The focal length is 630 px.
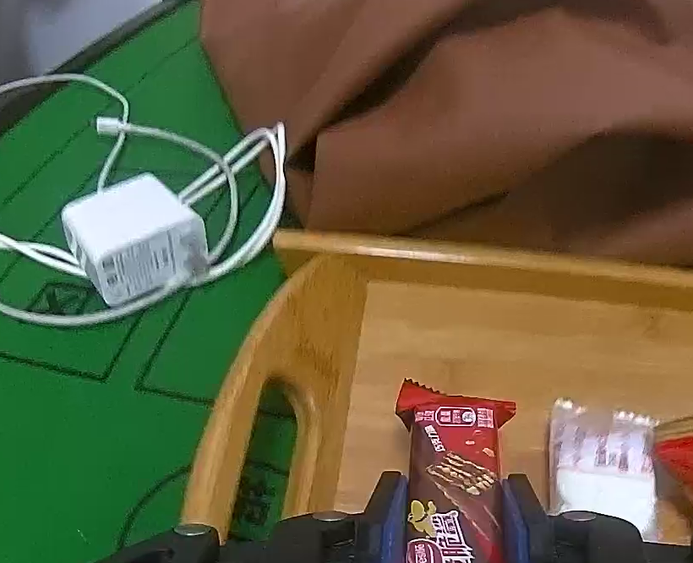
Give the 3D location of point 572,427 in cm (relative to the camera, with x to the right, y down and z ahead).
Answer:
(7.5, 4.9, 19.7)

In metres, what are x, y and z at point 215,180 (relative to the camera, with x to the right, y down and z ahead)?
(-0.078, -0.059, 0.364)

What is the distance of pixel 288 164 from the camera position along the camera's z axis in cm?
28.2

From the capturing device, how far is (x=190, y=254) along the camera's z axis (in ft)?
0.954

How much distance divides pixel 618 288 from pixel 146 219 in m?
0.216

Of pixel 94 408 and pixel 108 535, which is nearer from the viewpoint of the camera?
pixel 108 535

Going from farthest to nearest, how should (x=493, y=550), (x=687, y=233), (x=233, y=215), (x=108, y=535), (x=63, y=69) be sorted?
(x=63, y=69) → (x=233, y=215) → (x=687, y=233) → (x=108, y=535) → (x=493, y=550)

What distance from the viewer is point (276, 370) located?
208 mm

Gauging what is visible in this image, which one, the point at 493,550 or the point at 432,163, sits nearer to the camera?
the point at 493,550

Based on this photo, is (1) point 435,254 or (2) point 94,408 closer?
(2) point 94,408

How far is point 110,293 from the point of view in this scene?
0.895 ft

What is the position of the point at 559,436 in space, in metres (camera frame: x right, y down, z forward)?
(0.069, 0.051, 0.195)

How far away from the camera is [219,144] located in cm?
40.4

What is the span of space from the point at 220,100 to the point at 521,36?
26.7 cm

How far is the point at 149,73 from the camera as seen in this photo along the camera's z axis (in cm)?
50.9

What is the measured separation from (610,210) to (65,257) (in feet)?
0.885

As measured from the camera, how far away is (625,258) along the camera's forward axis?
0.267 m

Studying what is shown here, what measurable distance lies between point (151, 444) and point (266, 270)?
0.350 feet

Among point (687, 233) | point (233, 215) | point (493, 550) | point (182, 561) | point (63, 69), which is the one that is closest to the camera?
point (182, 561)

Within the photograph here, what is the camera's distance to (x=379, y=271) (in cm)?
27.4

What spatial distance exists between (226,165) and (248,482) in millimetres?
206

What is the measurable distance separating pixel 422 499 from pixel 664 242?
0.183 metres

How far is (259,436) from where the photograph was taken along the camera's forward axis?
22.9cm
